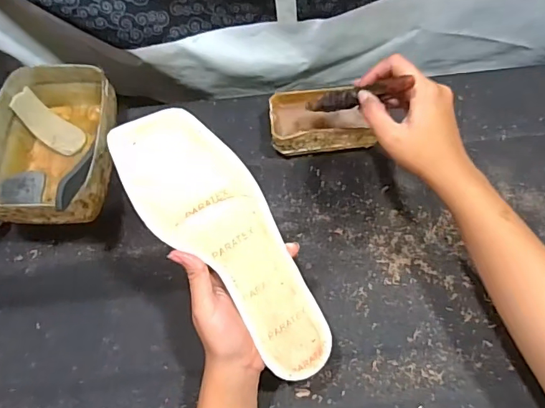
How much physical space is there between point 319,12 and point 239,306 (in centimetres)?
48.2

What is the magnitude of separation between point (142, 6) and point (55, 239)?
336 mm

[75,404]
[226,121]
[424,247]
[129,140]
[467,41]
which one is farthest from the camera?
[467,41]

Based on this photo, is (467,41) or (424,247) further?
(467,41)

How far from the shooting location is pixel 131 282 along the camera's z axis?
50.7 cm

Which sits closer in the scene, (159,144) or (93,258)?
(159,144)

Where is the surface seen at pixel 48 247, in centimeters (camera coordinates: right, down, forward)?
(-26.5, 5.2, 55.1)

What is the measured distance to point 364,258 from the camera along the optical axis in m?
0.499

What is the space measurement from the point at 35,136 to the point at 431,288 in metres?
0.487

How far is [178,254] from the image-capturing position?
361mm

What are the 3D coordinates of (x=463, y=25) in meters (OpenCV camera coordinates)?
(0.327, -0.306, 0.775)

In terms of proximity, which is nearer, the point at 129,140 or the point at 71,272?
the point at 129,140

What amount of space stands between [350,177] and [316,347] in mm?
222

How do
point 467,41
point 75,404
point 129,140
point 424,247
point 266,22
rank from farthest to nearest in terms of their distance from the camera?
point 467,41
point 266,22
point 424,247
point 75,404
point 129,140

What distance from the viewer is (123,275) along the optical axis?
1.696 feet

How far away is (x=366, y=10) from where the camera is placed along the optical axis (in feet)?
2.288

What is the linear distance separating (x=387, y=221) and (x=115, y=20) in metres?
0.456

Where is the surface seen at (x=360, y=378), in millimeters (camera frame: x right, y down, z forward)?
(85, 168, 440)

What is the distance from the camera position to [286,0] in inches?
25.66

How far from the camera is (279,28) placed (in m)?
0.694

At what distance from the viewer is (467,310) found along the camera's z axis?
0.455 metres

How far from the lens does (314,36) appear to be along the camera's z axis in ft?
2.323

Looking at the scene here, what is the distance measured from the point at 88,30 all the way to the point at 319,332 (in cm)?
52.3
